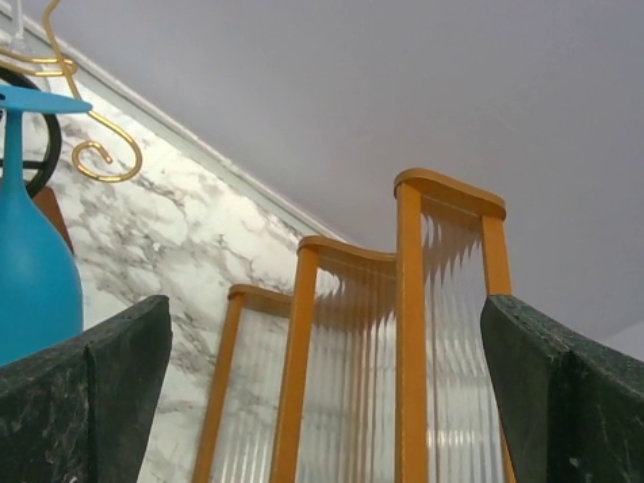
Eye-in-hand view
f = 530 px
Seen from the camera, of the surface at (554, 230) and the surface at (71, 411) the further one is the surface at (554, 230).
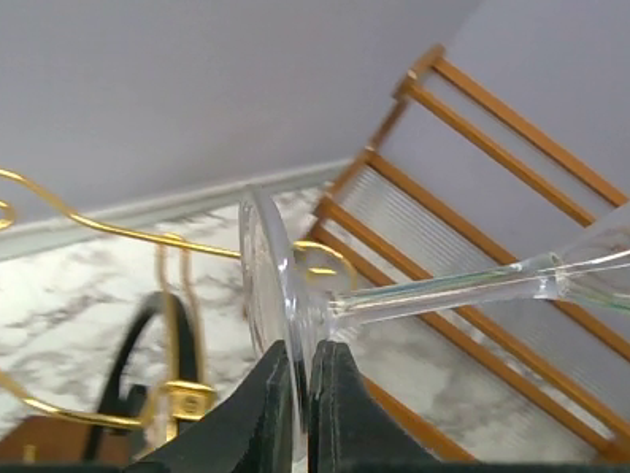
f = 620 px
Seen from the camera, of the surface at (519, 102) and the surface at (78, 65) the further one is the surface at (519, 102).
